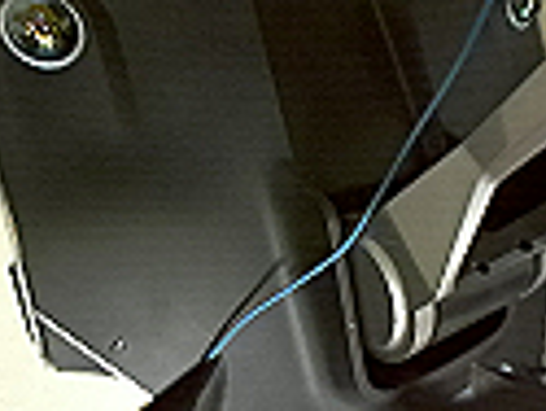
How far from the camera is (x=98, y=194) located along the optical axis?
0.976ft

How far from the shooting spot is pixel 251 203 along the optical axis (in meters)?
0.333

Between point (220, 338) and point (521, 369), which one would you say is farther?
point (521, 369)

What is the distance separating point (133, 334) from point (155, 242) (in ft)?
0.226

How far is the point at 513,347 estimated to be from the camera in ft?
1.481

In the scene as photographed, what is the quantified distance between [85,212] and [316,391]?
0.235 m

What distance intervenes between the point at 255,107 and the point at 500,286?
0.249 meters

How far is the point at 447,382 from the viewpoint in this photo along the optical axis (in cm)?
38.5

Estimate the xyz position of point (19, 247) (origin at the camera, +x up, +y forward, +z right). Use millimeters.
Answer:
(-29, 278, -175)

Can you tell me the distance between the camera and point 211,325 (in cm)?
31.4

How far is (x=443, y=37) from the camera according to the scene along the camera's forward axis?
1.469 ft

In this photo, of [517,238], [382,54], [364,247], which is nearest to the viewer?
[517,238]

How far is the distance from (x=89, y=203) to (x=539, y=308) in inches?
20.21

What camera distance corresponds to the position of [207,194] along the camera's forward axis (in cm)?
32.3

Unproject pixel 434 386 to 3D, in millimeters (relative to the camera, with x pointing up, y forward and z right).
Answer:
(-174, 376, 155)

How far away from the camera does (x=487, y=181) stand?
0.739 ft

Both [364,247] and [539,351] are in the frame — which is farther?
[539,351]

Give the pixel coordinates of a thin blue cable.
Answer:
[390, 172]
